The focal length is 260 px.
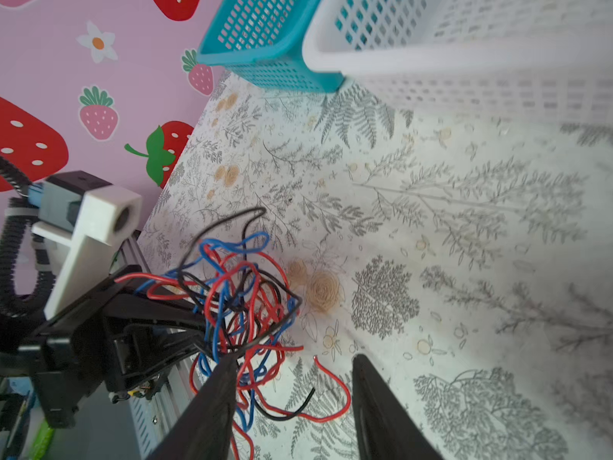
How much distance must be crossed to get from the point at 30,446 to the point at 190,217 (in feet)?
1.894

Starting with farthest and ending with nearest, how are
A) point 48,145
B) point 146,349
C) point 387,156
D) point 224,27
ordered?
point 48,145
point 224,27
point 387,156
point 146,349

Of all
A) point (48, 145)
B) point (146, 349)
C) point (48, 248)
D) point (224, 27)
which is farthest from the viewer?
point (48, 145)

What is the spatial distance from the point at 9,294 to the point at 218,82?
0.557 m

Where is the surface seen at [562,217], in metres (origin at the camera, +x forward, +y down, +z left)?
(0.172, -0.008, -0.162)

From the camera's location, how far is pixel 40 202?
6.27 inches

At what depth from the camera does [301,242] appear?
0.958 ft

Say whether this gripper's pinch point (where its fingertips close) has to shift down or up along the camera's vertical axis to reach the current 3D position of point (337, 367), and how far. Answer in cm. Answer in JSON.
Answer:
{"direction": "down", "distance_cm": 6.2}

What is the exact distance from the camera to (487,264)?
0.614 feet

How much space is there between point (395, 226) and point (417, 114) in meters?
0.108

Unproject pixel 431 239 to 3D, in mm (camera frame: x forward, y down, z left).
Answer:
(213, 7, -100)

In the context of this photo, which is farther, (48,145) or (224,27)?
(48,145)

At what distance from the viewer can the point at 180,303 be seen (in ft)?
0.638

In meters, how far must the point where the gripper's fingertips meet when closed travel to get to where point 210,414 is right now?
0.034

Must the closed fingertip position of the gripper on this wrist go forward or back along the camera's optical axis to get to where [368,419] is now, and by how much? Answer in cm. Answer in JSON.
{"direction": "back", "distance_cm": 1.8}

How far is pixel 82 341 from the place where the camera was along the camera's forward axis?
154mm

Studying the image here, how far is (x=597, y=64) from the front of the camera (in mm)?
100

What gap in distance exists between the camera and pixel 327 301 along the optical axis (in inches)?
9.87

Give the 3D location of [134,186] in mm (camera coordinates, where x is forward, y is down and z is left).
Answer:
(601, -99, 417)

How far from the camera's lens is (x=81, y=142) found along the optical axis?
0.509 meters

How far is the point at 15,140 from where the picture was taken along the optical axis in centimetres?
44.7

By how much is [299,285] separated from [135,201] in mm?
168

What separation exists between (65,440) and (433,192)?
748mm

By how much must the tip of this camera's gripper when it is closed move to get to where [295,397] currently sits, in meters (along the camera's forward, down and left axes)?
(0.146, 0.096, 0.005)

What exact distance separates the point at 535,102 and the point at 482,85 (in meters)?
0.033

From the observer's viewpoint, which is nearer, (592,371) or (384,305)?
(592,371)

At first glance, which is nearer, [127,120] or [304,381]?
[304,381]
